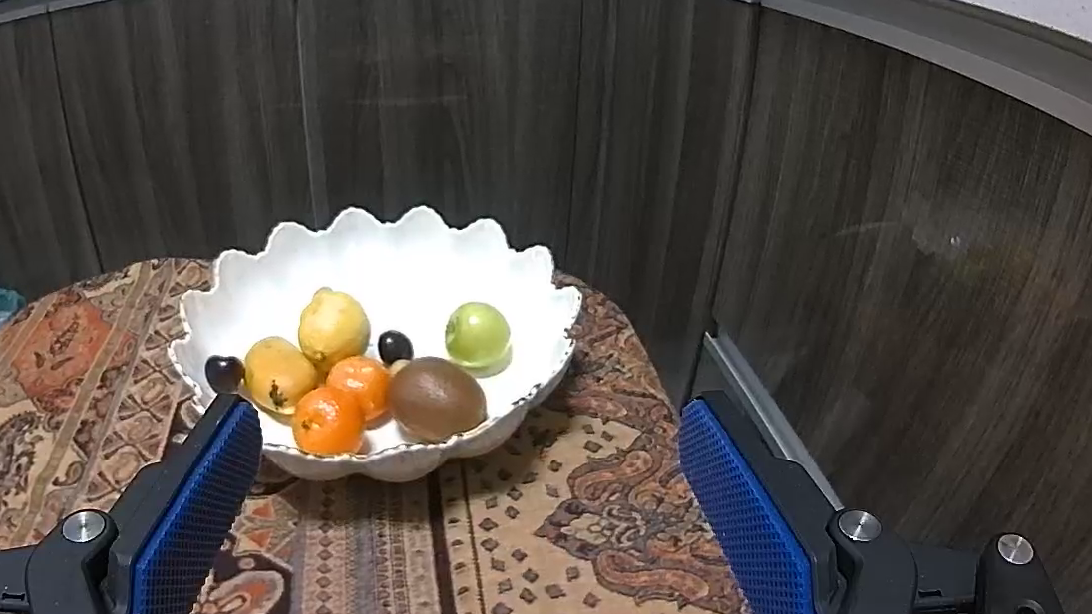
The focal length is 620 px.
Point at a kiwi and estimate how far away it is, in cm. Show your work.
Location: (435, 396)
Opposite edges: (392, 413), (476, 380)
Span in pixels = √((476 − 392)² + (413 − 380)²) = 90 px
Physical span ≈ 5.5 cm
Depth = focal length × physical span ÷ span in pixels = 620 × 5.5 ÷ 90 = 37.9 cm
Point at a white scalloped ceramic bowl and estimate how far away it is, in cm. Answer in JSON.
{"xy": [412, 269], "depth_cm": 52.8}
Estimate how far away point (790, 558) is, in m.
0.07
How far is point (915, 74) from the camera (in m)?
0.29
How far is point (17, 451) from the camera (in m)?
0.34
